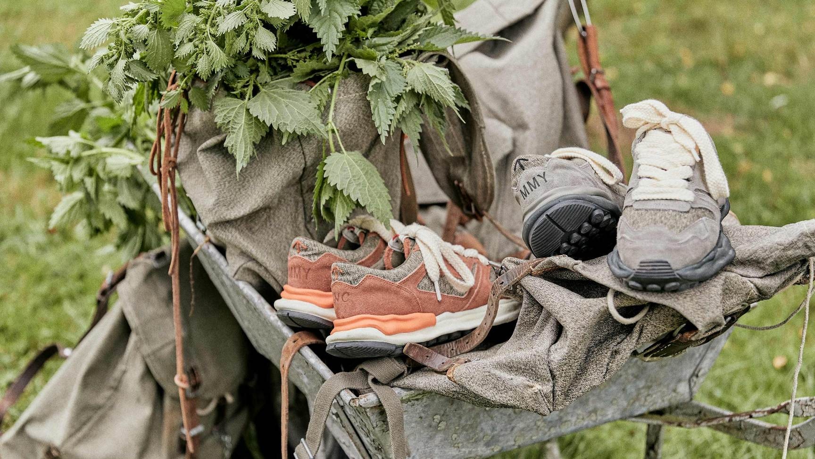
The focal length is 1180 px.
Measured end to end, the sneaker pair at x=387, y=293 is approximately 0.3 m.
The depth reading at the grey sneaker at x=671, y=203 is 1.2 m.
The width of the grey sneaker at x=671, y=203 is 0.1 m.
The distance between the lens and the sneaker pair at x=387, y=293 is 1.4 m.
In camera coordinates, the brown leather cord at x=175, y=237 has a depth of 1.6 m.
